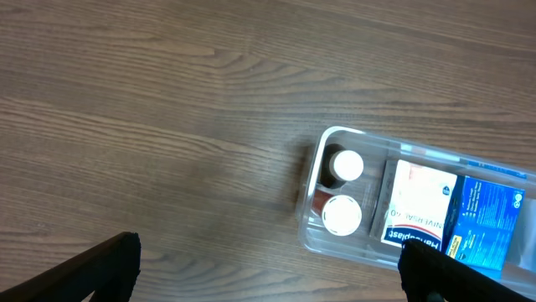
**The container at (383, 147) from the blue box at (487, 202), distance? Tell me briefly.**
~164 mm

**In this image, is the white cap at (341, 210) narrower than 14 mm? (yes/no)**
No.

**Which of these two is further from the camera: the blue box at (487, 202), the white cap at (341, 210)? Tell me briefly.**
The blue box is deeper.

